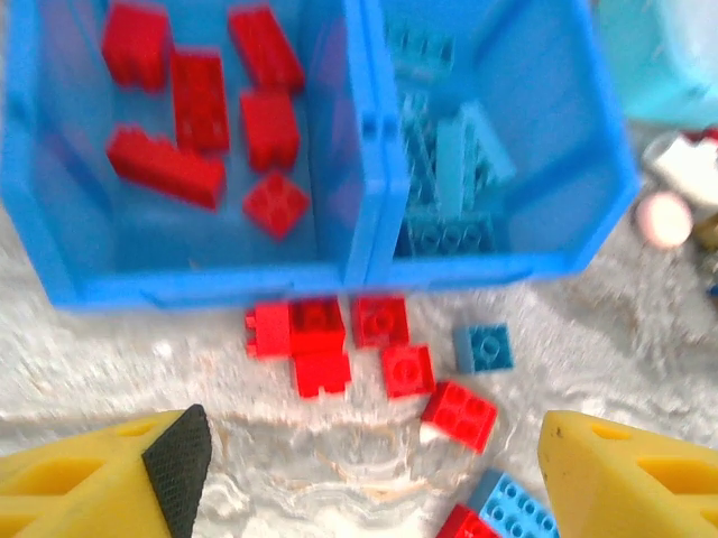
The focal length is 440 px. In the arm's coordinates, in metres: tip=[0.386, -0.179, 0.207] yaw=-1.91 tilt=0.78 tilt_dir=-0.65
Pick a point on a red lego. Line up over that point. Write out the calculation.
Red lego: at (150, 163)
Spot straight below the gripper: (282, 412)
Gap right in the picture ≈ -0.086 m
Gap up in the picture ≈ 0.138 m
Picture right, in the arm's axes = (cos(yaw), sin(yaw)) = (cos(-1.91), sin(-1.91)) = (-0.333, -0.943)
Picture up, in the arm's axes = (-sin(yaw), cos(yaw)) = (0.943, -0.333)
Move = gap right × picture right + gap up × picture up = -0.086 × (-0.333, -0.943) + 0.138 × (0.943, -0.333) = (0.159, 0.035) m
Target = tip + move = (0.386, -0.179) + (0.159, 0.035) = (0.545, -0.144) m
Length of the move = √(0.159² + 0.035²) = 0.163 m
Lined up before the move (within 0.02 m)? 0.163 ≥ 0.02, so no
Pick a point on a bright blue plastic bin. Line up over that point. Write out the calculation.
Bright blue plastic bin: at (524, 58)
Spot straight below the gripper: (282, 412)
Gap right in the picture ≈ 0.154 m
Gap up in the picture ≈ 0.243 m
Picture right, in the arm's axes = (cos(yaw), sin(yaw)) = (cos(-1.91), sin(-1.91)) = (-0.333, -0.943)
Picture up, in the arm's axes = (-sin(yaw), cos(yaw)) = (0.943, -0.333)
Move = gap right × picture right + gap up × picture up = 0.154 × (-0.333, -0.943) + 0.243 × (0.943, -0.333) = (0.178, -0.226) m
Target = tip + move = (0.386, -0.179) + (0.178, -0.226) = (0.564, -0.405) m
Length of the move = √(0.178² + (-0.226)²) = 0.288 m
Lined up before the move (within 0.02 m)? 0.288 ≥ 0.02, so no
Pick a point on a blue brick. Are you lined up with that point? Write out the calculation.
Blue brick: at (482, 346)
Spot straight below the gripper: (282, 412)
Gap right in the picture ≈ 0.132 m
Gap up in the picture ≈ 0.042 m
Picture right, in the arm's axes = (cos(yaw), sin(yaw)) = (cos(-1.91), sin(-1.91)) = (-0.333, -0.943)
Picture up, in the arm's axes = (-sin(yaw), cos(yaw)) = (0.943, -0.333)
Move = gap right × picture right + gap up × picture up = 0.132 × (-0.333, -0.943) + 0.042 × (0.943, -0.333) = (-0.004, -0.138) m
Target = tip + move = (0.386, -0.179) + (-0.004, -0.138) = (0.382, -0.317) m
Length of the move = √((-0.004)² + (-0.138)²) = 0.138 m
Lined up (within 0.02 m)? 0.138 ≥ 0.02, so no
